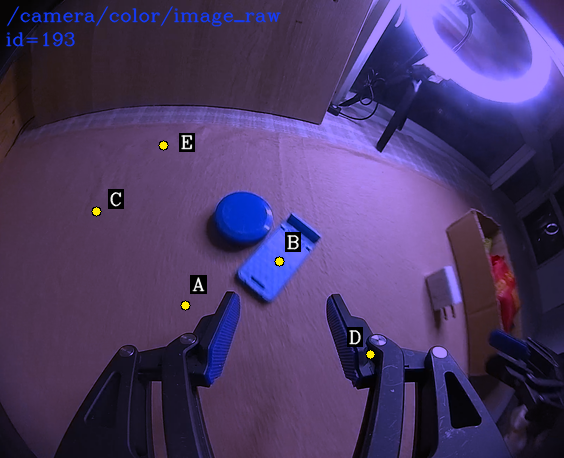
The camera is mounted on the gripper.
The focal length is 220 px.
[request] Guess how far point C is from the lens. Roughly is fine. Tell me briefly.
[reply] The scene depth at point C is 147mm.
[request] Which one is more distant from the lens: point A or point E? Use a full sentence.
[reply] Of point A and point E, the one with the larger depth is point E.
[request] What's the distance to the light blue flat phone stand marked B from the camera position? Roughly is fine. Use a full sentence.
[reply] The scene depth at the light blue flat phone stand marked B is 174mm.
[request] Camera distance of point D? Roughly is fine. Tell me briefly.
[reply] Point D sits 76mm from the camera.
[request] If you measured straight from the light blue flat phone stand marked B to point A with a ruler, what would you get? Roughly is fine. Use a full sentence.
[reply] distance from the light blue flat phone stand marked B to point A is roughly 81mm
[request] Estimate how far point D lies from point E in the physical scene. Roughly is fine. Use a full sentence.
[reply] The straight-line distance between point E and point D is 258mm.
